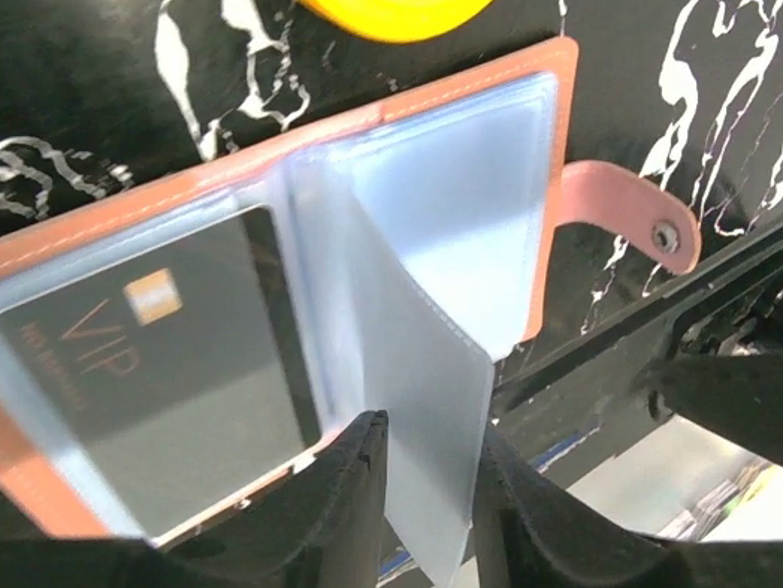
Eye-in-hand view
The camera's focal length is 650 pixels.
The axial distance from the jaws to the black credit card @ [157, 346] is 0.5cm.
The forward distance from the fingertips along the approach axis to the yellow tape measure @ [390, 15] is 2.7cm.
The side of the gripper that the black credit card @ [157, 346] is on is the left.
